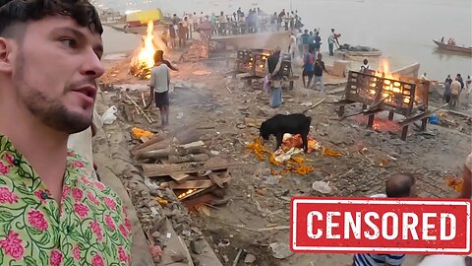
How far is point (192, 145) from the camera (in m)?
7.453
